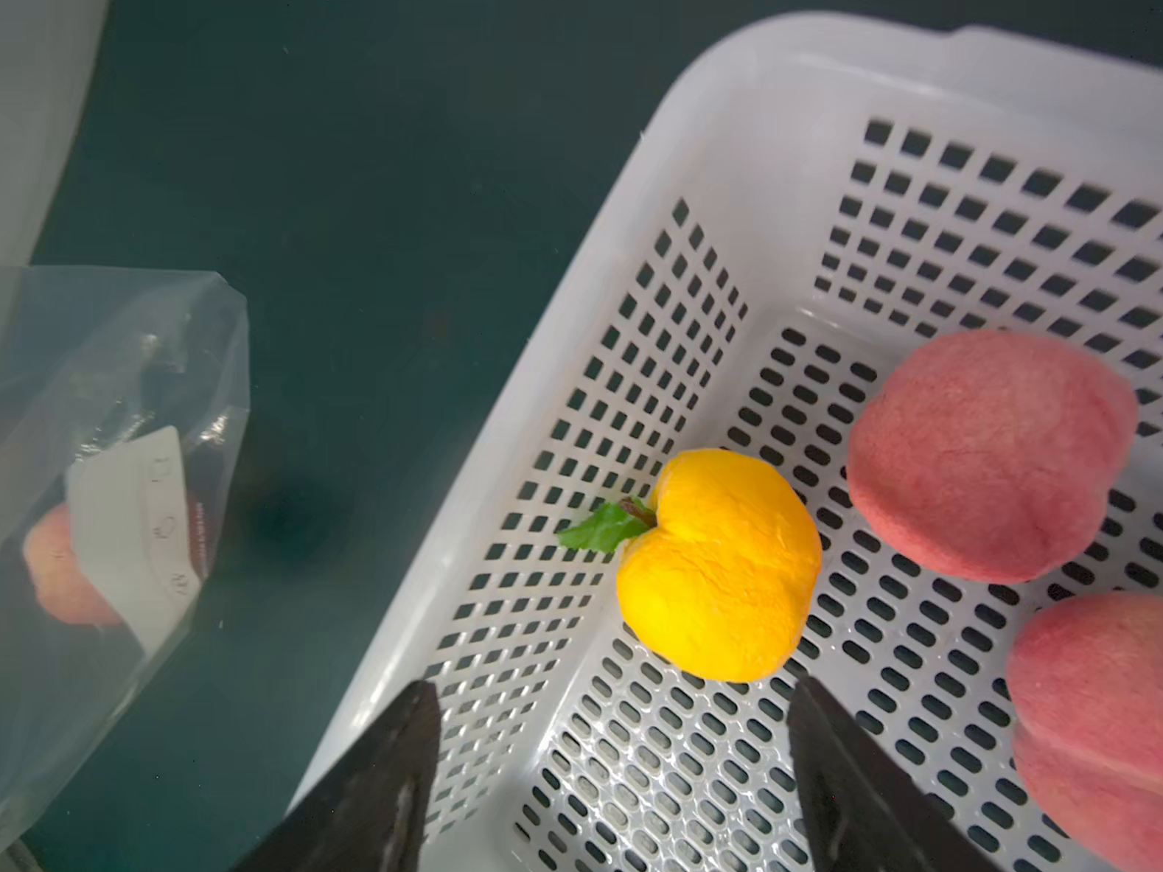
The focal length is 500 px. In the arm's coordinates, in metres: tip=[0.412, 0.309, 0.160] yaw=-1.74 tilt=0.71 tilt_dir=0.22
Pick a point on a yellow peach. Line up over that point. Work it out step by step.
Yellow peach: pixel (720, 566)
Spot straight below the gripper: (666, 639)
Offset right in the picture ≈ 0.018 m
Offset up in the picture ≈ 0.022 m
Picture right, in the arm's axes = (cos(yaw), sin(yaw)) = (cos(-1.74), sin(-1.74)) = (-0.168, -0.986)
Picture up, in the arm's axes = (-sin(yaw), cos(yaw)) = (0.986, -0.168)
Move = offset right * picture right + offset up * picture up = 0.018 * (-0.168, -0.986) + 0.022 * (0.986, -0.168) = (0.019, -0.021) m
Target = tip + move = (0.412, 0.309) + (0.019, -0.021) = (0.431, 0.288) m
Length of the move = sqrt(0.019^2 + (-0.021)^2) = 0.028 m
Lined up before the move (within 0.02 m)? 0.028 >= 0.02, so no
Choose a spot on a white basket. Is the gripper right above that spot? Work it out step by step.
White basket: pixel (724, 85)
Spot straight below the gripper: (666, 639)
Offset right in the picture ≈ 0.026 m
Offset up in the picture ≈ 0.144 m
Picture right, in the arm's axes = (cos(yaw), sin(yaw)) = (cos(-1.74), sin(-1.74)) = (-0.168, -0.986)
Picture up, in the arm's axes = (-sin(yaw), cos(yaw)) = (0.986, -0.168)
Move = offset right * picture right + offset up * picture up = 0.026 * (-0.168, -0.986) + 0.144 * (0.986, -0.168) = (0.138, -0.050) m
Target = tip + move = (0.412, 0.309) + (0.138, -0.050) = (0.550, 0.259) m
Length of the move = sqrt(0.138^2 + (-0.050)^2) = 0.147 m
Lined up (within 0.02 m)? 0.147 >= 0.02, so no
